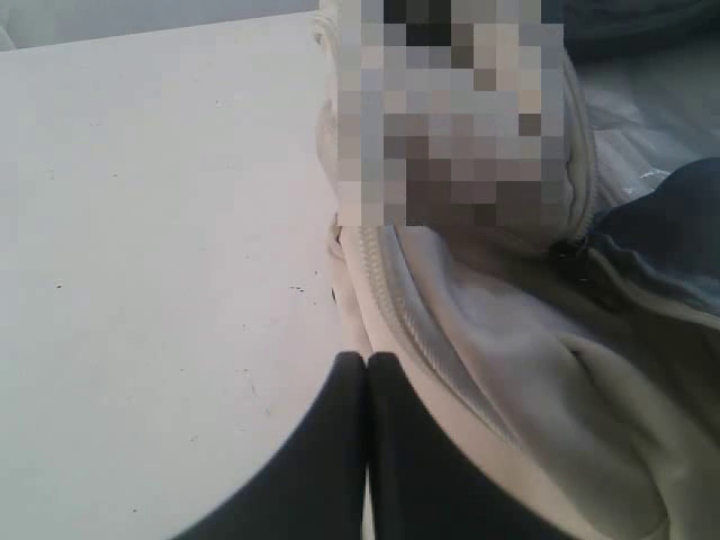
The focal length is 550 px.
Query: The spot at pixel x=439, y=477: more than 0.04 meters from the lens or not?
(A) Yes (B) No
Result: A
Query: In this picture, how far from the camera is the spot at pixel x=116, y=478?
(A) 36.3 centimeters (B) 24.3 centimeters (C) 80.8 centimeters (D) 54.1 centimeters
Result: B
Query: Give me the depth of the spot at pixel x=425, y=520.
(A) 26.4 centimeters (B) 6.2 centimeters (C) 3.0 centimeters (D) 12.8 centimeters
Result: B
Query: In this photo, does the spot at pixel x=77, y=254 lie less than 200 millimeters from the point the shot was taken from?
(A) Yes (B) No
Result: B
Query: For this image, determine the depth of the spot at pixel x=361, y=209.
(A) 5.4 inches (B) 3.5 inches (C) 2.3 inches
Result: A
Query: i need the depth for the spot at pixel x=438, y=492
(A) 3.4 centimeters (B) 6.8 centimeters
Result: B
